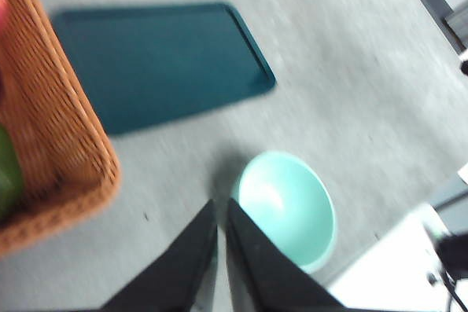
Would going 600 millimeters forward take the gripper's fingertips beyond the pale teal bowl at pixel column 278, row 190?
=> Yes
gripper close to the pale teal bowl at pixel column 278, row 190: should it move right or left to line up?
=> right
Moving the wicker basket at pixel column 64, row 151 toward the pale teal bowl at pixel column 278, row 190: is that a move to the left or to the right in this view?
=> right
